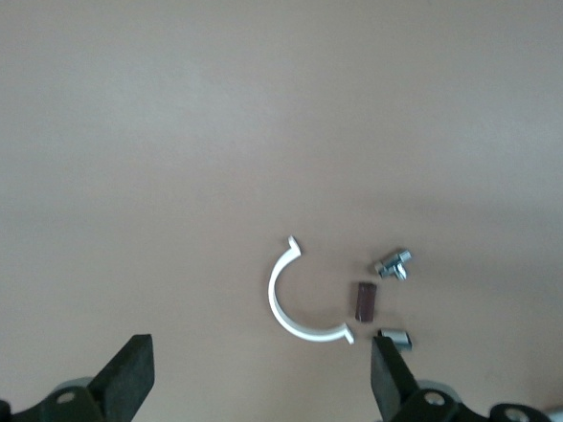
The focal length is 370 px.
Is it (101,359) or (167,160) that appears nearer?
(167,160)

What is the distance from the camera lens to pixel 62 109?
1.976 feet

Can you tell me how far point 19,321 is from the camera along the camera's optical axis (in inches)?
26.38

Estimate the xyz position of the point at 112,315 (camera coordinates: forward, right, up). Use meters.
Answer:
(0.655, -0.299, -0.185)

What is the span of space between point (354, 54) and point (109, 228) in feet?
1.59

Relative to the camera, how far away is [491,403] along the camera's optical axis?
628mm

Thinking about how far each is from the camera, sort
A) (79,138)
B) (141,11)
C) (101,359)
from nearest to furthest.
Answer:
1. (141,11)
2. (79,138)
3. (101,359)

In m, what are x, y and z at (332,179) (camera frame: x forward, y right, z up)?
(0.588, 0.081, 0.050)

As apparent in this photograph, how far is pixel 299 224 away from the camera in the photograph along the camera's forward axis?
60.4 cm

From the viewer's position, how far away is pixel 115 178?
0.61 metres

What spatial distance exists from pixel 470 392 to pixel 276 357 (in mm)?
342

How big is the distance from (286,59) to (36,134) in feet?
1.40

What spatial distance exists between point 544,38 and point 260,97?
42.1cm

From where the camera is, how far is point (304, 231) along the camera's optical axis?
60.5 centimetres

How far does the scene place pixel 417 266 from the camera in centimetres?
59.9

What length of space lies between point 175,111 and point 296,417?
0.57m

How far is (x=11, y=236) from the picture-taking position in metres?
0.64

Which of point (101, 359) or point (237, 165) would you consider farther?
point (101, 359)

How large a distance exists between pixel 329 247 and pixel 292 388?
266mm

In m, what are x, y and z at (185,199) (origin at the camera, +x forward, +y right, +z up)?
(0.611, -0.157, 0.019)

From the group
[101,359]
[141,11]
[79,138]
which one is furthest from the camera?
[101,359]

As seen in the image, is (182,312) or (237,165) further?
(182,312)

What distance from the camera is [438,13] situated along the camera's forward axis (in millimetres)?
539
